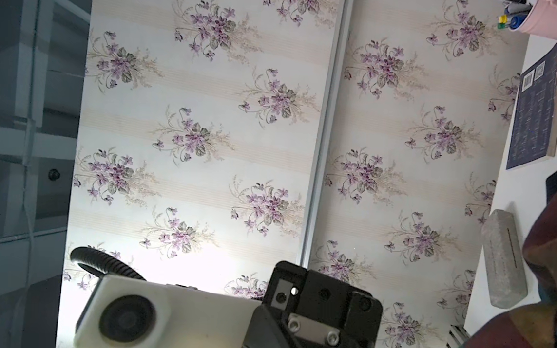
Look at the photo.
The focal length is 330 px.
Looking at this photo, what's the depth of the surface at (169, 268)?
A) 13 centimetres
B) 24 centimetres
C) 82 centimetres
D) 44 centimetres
C
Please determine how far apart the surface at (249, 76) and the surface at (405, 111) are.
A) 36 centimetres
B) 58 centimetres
A
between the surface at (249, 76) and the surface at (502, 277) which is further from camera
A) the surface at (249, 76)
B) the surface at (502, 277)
A
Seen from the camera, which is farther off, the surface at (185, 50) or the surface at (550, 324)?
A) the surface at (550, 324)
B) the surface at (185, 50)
B
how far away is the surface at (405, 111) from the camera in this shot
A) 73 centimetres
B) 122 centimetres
A
